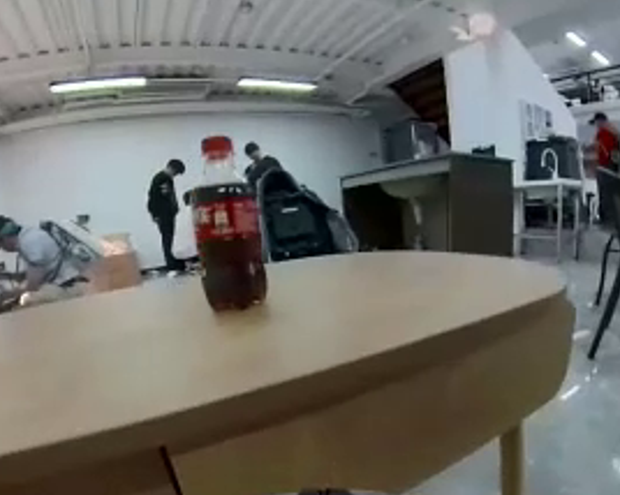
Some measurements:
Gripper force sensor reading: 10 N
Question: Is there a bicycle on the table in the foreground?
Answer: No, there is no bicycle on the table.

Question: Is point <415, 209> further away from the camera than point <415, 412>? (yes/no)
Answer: yes

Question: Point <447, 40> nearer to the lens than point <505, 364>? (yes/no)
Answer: no

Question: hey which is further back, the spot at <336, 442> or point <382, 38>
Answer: I'd go with point <382, 38>.

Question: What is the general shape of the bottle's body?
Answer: Roughly cylindrical

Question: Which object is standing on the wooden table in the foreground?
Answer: A bottle of dark liquid with a red cap is standing on the table.

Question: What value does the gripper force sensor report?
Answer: 10 N

